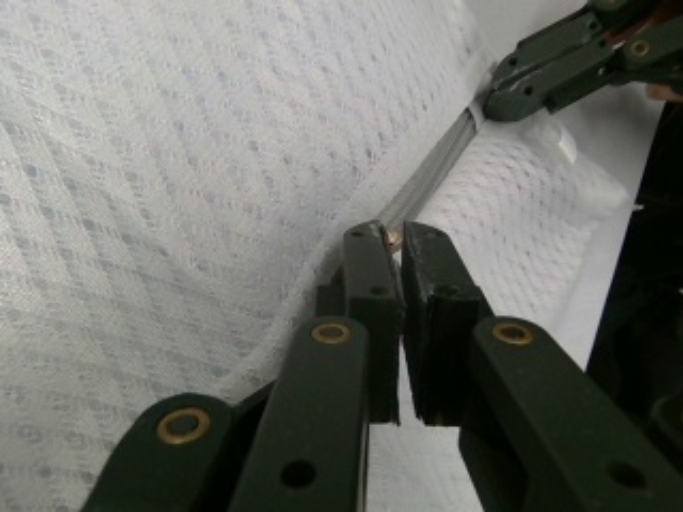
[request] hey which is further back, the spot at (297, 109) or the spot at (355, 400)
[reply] the spot at (297, 109)
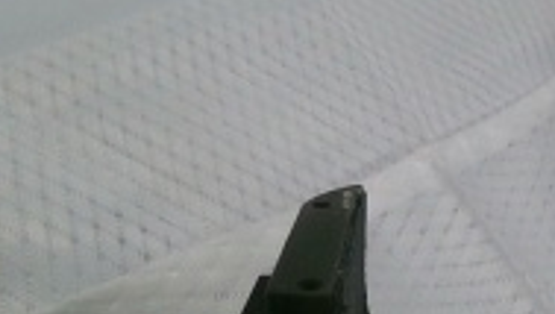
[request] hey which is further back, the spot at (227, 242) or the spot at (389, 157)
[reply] the spot at (389, 157)
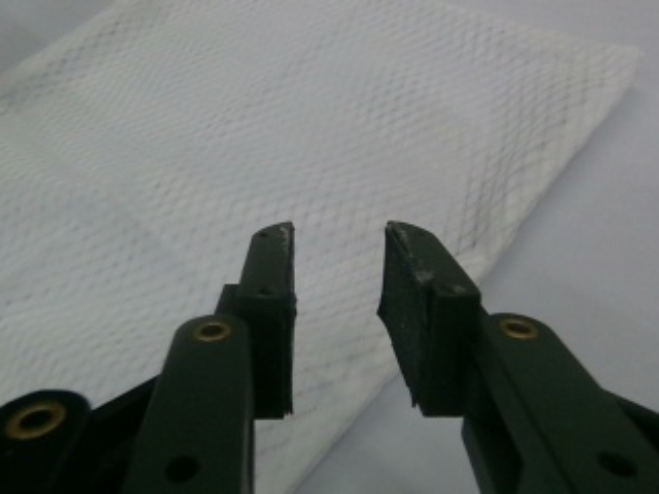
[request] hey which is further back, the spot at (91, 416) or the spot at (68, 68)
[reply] the spot at (68, 68)
